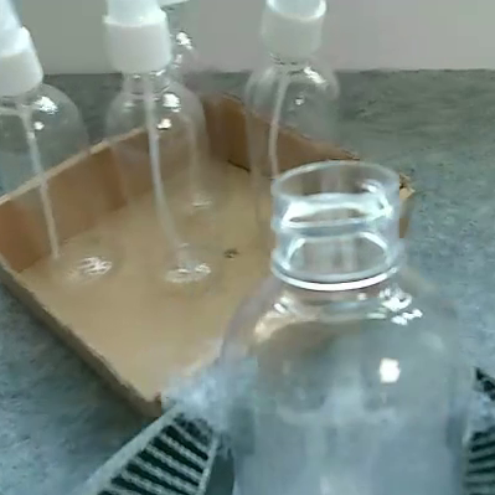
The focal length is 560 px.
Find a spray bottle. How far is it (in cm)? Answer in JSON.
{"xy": [293, 92], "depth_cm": 22.8}
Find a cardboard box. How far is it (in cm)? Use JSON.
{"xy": [144, 335], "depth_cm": 26.4}
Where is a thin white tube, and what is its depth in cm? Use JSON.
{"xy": [36, 161], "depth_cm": 23.5}
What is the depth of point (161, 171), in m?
0.24
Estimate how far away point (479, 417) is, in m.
0.10
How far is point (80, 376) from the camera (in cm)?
25.2
